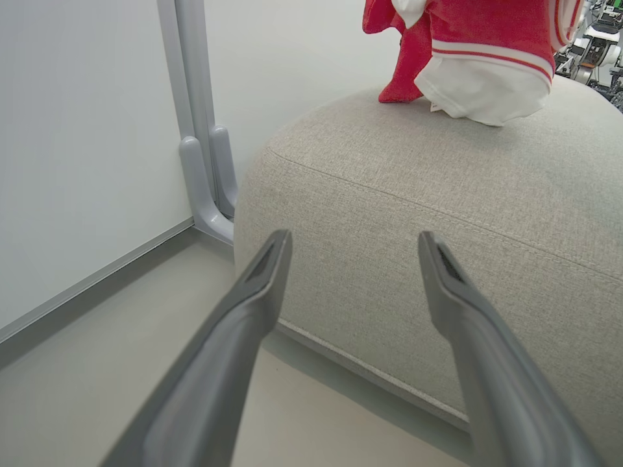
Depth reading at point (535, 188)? about 28.2 centimetres
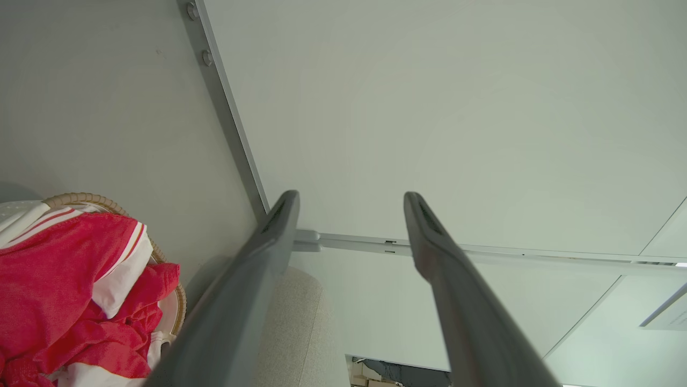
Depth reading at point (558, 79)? about 46.2 centimetres
